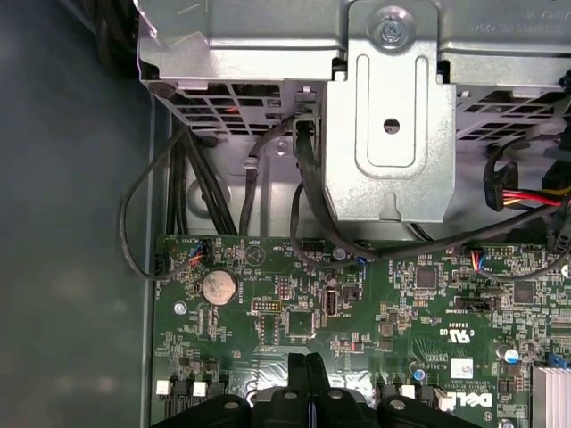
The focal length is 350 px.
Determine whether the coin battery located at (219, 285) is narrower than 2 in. yep
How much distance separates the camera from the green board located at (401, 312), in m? The depth is 0.209 m.
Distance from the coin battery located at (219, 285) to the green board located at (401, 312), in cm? Around 10.9 cm, point to point.
